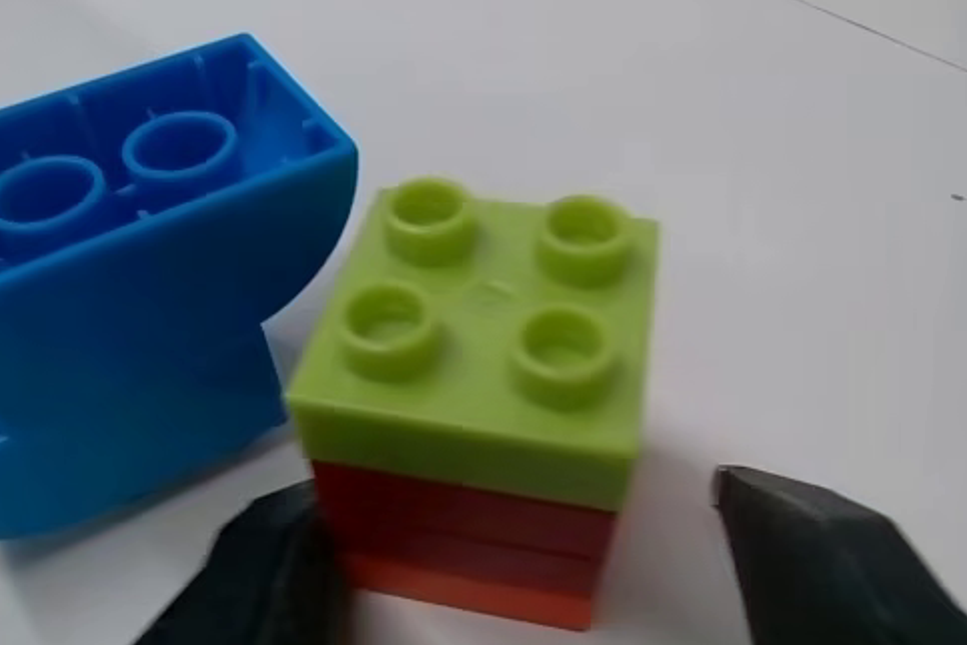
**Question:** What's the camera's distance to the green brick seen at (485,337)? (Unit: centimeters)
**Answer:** Looks like 7.7 cm.

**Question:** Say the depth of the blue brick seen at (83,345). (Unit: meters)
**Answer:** The blue brick seen at (83,345) sits about 0.084 m away.

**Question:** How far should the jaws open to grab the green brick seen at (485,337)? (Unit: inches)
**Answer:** Close to 1.2 in.

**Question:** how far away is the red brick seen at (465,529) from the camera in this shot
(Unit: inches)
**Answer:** I'd estimate 3.3 in.

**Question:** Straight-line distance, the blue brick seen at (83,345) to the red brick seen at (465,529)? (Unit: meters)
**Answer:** My estimate is 0.046 m.

